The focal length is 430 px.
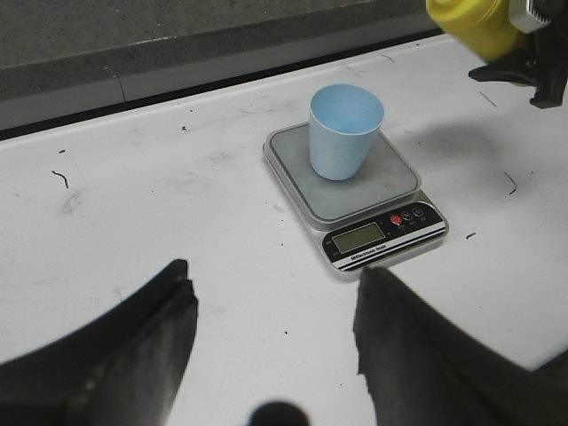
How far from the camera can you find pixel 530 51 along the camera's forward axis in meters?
0.396

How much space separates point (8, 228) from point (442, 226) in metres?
0.459

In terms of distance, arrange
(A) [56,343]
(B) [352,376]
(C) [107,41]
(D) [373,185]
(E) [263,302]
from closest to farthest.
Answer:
1. (A) [56,343]
2. (B) [352,376]
3. (E) [263,302]
4. (D) [373,185]
5. (C) [107,41]

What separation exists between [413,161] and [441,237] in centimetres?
12.9

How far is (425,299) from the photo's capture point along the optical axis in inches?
17.33

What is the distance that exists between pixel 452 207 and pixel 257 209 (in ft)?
0.756

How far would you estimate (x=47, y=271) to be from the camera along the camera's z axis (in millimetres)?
431

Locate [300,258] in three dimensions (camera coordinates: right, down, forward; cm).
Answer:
(1.7, 6.9, 45.8)

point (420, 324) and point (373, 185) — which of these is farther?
point (373, 185)

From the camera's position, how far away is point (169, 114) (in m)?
0.586

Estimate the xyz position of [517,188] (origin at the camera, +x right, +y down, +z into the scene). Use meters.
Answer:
(0.289, -0.006, 0.544)

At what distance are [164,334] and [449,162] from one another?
534mm

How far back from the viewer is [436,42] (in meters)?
0.747

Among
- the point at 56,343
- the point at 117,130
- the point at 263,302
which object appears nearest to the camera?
the point at 56,343

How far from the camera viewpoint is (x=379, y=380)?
0.337 feet

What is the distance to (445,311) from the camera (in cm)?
43.3

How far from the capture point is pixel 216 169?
0.530 m

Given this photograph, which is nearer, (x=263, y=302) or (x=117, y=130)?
(x=263, y=302)

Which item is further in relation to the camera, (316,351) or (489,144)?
(489,144)

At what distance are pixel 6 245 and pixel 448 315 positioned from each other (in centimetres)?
44.8

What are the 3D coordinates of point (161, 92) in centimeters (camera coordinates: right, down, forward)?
(-16.9, -13.7, 59.8)

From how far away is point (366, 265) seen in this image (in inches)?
17.21

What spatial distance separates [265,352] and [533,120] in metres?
0.508
